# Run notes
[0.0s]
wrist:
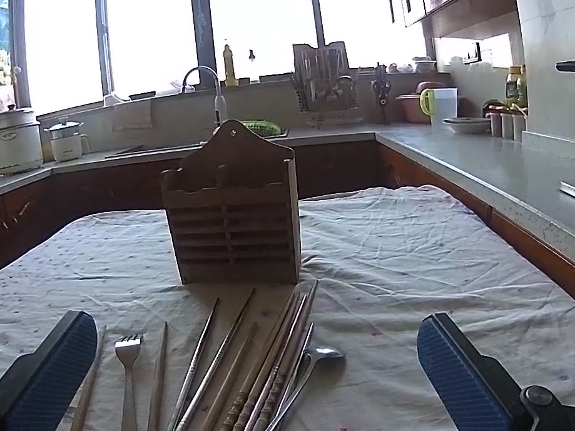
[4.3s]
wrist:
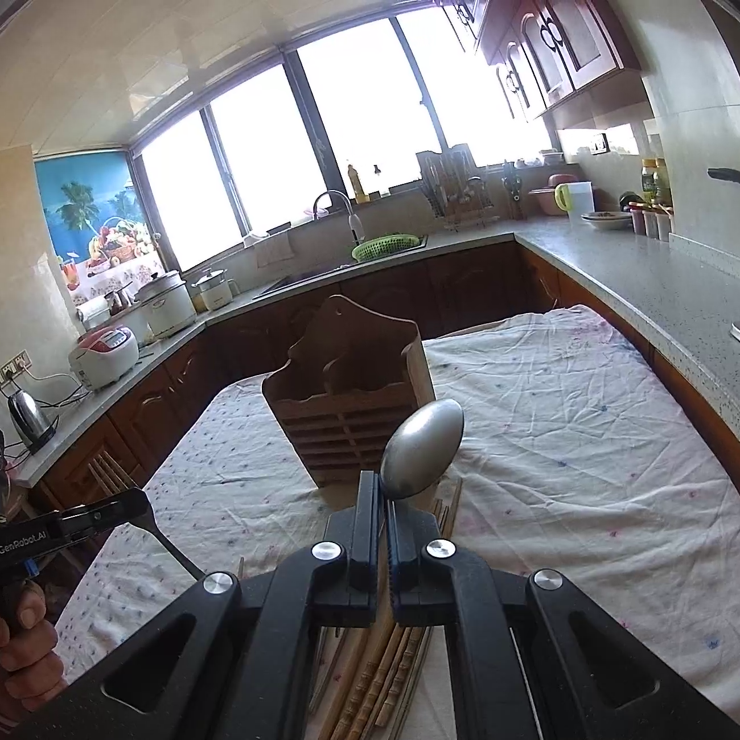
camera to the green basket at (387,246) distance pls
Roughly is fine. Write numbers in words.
one hundred thirty-nine centimetres
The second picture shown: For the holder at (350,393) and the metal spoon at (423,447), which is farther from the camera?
the holder
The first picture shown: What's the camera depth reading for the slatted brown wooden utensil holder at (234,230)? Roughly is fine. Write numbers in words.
forty-one centimetres
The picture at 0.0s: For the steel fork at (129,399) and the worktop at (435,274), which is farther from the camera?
the worktop
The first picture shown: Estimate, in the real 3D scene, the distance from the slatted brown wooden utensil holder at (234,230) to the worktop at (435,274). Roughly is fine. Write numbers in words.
twenty-three centimetres
